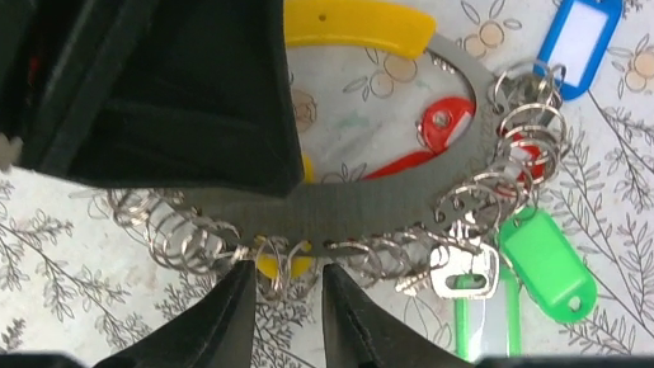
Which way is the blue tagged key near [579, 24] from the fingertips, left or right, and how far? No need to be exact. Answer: From here, 0.11 m to the right.
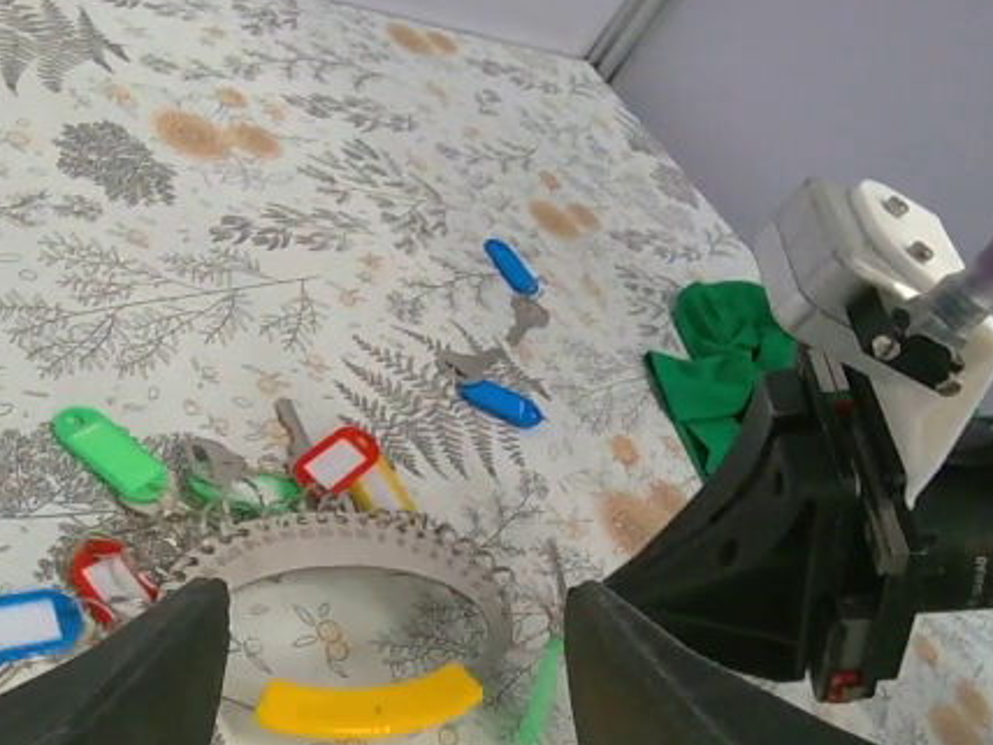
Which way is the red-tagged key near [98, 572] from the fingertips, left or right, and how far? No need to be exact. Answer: From here, 0.10 m to the left.
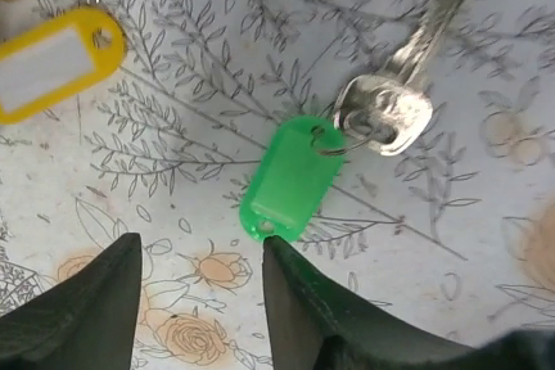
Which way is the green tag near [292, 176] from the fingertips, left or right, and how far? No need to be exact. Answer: From here, 0.03 m to the right.
